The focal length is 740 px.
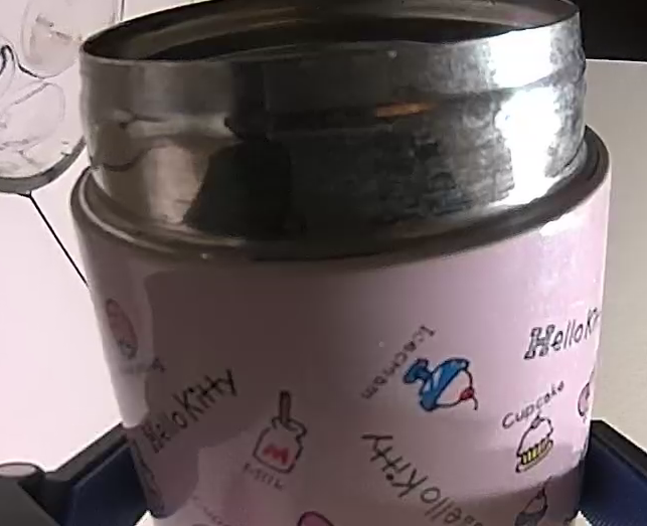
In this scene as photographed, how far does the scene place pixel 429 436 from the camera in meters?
0.081

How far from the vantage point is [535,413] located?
0.086 m

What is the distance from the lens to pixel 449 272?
7.3 centimetres

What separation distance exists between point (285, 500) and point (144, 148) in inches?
1.72

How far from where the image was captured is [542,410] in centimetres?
8.7

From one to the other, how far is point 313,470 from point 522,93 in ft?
0.155

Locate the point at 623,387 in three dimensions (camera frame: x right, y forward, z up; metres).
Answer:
(0.541, 1.273, -0.228)

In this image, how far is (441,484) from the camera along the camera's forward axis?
0.278ft

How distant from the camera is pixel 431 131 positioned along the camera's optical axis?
7.1 cm

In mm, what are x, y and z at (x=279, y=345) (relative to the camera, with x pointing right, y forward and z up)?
(-5, 77, -9)

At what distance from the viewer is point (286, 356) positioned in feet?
0.255

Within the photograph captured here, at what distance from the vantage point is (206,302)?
0.256ft

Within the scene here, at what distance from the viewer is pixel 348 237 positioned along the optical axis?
0.244ft

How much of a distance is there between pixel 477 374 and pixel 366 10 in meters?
0.056

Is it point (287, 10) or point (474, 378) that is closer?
point (474, 378)

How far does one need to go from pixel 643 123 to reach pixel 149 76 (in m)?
1.405

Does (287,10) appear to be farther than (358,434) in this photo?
Yes

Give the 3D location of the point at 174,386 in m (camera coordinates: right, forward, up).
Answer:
(-0.017, 0.086, -0.014)

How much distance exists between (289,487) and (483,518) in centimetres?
2.5

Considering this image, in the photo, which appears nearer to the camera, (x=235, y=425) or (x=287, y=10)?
(x=235, y=425)
